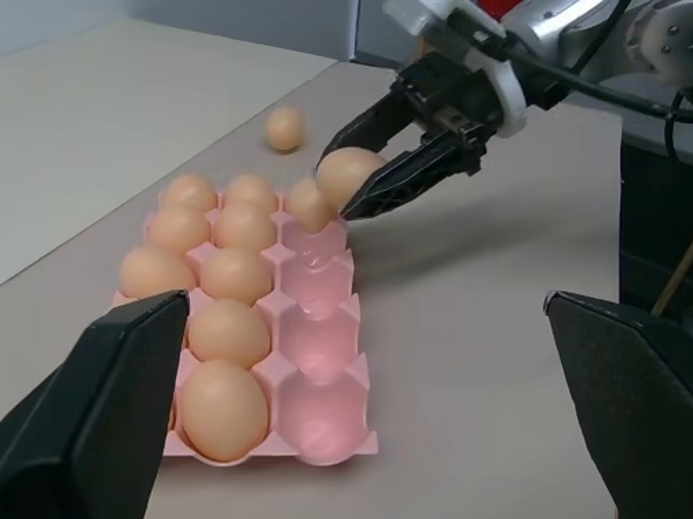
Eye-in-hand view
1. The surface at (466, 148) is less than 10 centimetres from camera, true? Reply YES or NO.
NO
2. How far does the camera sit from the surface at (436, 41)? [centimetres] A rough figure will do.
32 centimetres
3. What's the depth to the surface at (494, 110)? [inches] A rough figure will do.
12 inches
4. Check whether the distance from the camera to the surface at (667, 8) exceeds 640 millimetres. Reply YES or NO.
NO
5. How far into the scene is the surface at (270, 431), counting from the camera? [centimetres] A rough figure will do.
24 centimetres
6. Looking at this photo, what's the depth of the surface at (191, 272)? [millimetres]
315 millimetres
